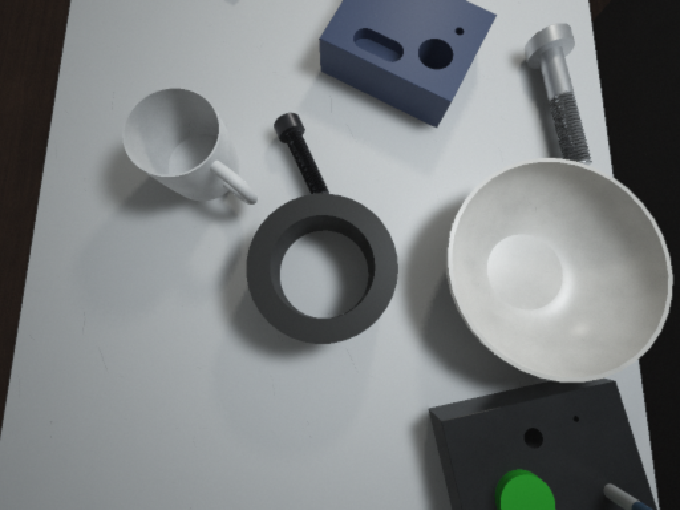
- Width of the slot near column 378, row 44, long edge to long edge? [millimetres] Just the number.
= 21
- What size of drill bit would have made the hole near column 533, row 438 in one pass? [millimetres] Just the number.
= 14
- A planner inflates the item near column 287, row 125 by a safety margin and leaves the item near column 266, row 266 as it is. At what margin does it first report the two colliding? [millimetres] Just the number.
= 8
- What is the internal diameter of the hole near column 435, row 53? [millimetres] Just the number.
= 30
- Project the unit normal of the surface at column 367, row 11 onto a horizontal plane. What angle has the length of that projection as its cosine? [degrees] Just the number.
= 90
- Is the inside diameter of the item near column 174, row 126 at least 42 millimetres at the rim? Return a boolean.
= True
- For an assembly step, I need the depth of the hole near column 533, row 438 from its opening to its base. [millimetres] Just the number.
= 19
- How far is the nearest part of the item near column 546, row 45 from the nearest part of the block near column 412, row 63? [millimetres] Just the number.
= 38
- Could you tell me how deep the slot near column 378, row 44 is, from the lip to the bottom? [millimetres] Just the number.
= 11
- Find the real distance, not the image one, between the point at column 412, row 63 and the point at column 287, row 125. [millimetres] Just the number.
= 117
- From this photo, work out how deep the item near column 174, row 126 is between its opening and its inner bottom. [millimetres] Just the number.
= 59
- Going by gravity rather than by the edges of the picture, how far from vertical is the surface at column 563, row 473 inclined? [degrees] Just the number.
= 90
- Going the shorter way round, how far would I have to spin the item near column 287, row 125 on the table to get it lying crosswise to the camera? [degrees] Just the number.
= 65
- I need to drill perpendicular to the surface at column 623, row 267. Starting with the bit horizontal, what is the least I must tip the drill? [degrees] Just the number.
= 37
